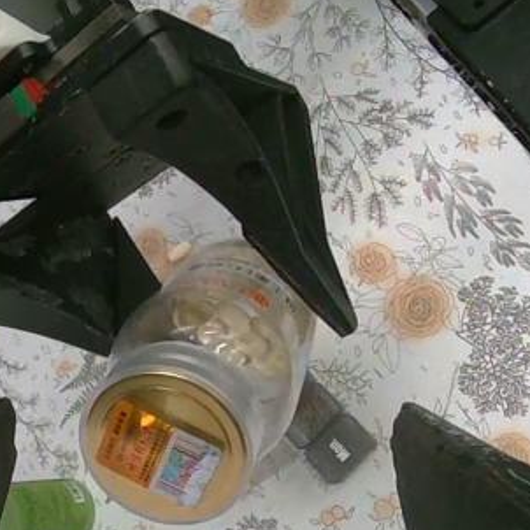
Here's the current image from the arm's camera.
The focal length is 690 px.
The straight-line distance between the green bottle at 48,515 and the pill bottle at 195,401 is 359 millimetres.
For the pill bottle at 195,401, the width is 50 millimetres.
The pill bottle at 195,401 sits 143 millimetres from the camera.
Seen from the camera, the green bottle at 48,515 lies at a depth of 468 millimetres.
